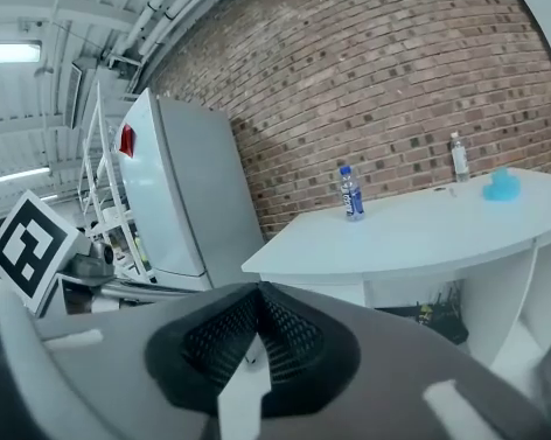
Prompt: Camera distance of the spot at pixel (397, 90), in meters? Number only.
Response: 0.636

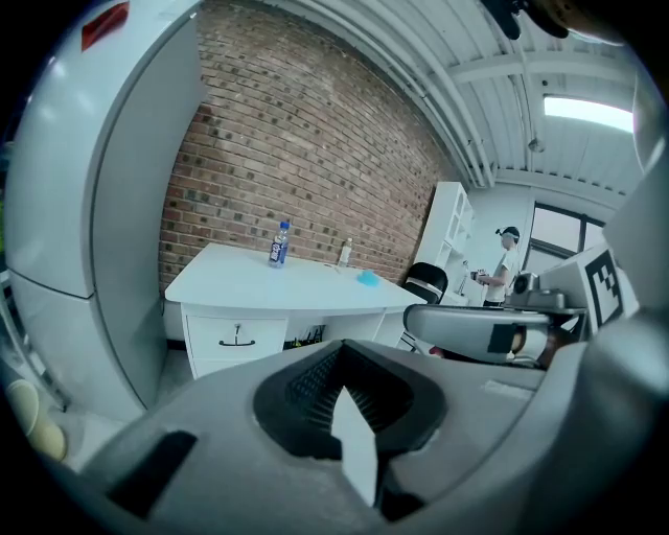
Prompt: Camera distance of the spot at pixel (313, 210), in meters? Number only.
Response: 0.978

